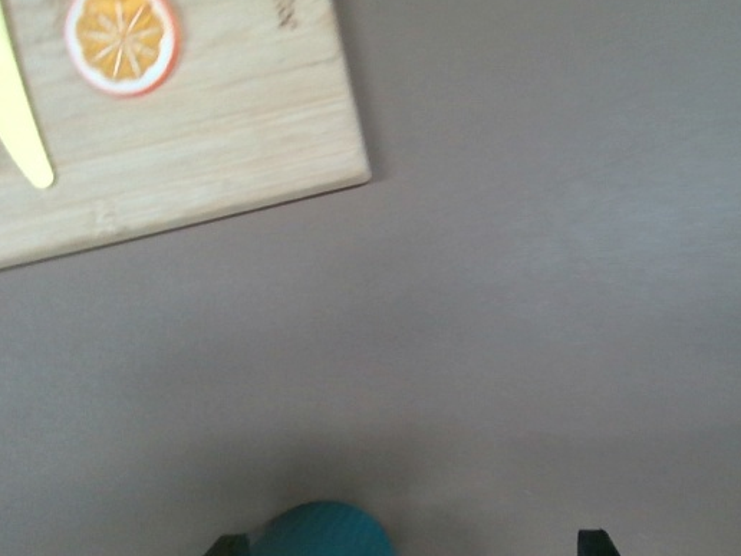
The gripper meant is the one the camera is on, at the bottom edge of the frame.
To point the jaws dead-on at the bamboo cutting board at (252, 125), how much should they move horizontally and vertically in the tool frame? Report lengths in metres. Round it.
The in-plane displacement between the gripper axis and the bamboo cutting board at (252, 125) amounts to 0.09 m left and 0.16 m up.

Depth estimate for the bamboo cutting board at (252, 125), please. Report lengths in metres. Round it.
The depth of the bamboo cutting board at (252, 125) is 0.29 m.

